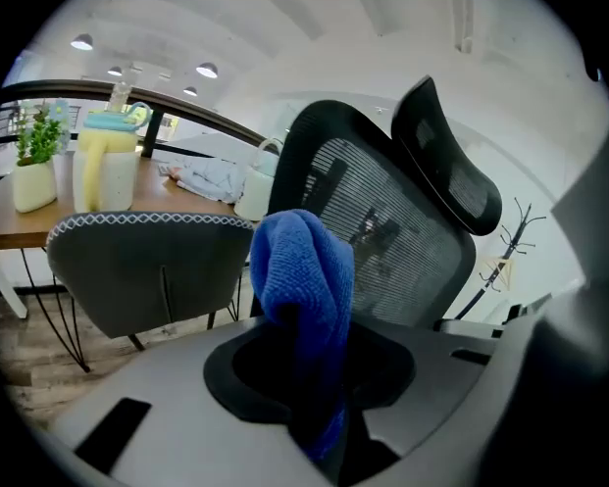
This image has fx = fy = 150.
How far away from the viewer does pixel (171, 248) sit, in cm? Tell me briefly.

The z-distance from the camera to pixel (171, 248) is 14.0 centimetres.

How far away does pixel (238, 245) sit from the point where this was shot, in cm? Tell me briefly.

The distance between the lens and pixel (238, 245) is 22.1 centimetres.

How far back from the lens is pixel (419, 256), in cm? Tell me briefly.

From the lens, pixel (419, 256) is about 22.6 centimetres away.

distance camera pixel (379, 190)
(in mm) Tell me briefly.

Pixel (379, 190) appears at a camera distance of 173 millimetres.

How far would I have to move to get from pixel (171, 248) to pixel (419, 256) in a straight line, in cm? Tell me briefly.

Between pixel (171, 248) and pixel (419, 256), the distance is 37.2 centimetres.

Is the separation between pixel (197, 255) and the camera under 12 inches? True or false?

True.

